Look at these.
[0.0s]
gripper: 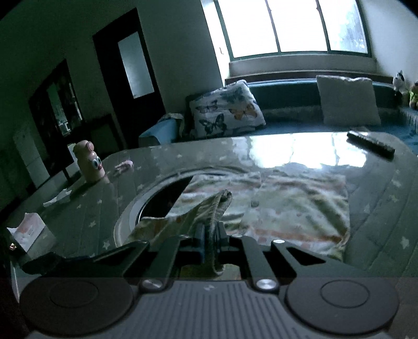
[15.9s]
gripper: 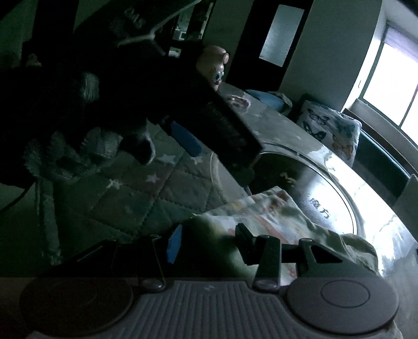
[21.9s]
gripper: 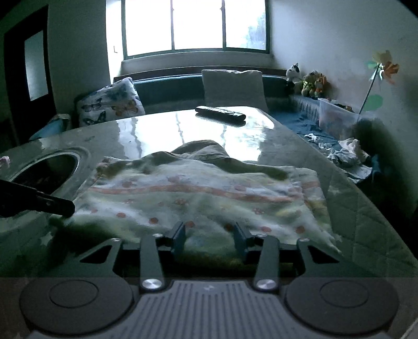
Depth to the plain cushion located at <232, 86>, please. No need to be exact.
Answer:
The plain cushion located at <232, 86> is at a depth of 166 cm.
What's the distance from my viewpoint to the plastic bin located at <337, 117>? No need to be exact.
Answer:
From the viewpoint of this photo, the plastic bin located at <337, 117> is 109 cm away.
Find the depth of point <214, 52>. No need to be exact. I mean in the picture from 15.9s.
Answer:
The range from the camera to point <214, 52> is 48 cm.
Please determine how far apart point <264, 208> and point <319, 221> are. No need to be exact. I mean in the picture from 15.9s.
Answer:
Taking depth into account, point <264, 208> and point <319, 221> are 11 cm apart.
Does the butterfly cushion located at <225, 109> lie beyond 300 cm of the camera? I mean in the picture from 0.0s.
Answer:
No
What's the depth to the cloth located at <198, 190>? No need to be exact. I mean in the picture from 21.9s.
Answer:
By my estimate, the cloth located at <198, 190> is 20 cm from the camera.
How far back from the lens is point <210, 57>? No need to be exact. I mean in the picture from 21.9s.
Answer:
The camera sees point <210, 57> at a depth of 218 cm.
